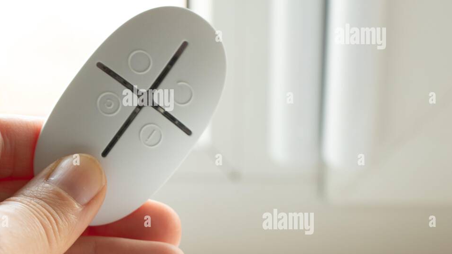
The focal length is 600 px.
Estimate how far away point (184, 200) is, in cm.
22.5
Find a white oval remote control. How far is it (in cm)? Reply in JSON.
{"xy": [139, 105], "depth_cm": 16.9}
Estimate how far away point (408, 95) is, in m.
0.208
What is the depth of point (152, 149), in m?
0.173
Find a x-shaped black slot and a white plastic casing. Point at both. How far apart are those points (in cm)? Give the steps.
X-shaped black slot: at (139, 108), depth ~ 17.0 cm
White plastic casing: at (352, 58), depth ~ 19.9 cm
Difference across the image ~ 7.2 cm
Depth difference = 19.9 - 17.0 = 2.9 cm
Total distance = sqrt(difference across the image**2 + depth difference**2) = sqrt(7.2**2 + 2.9**2) = 7.8 cm
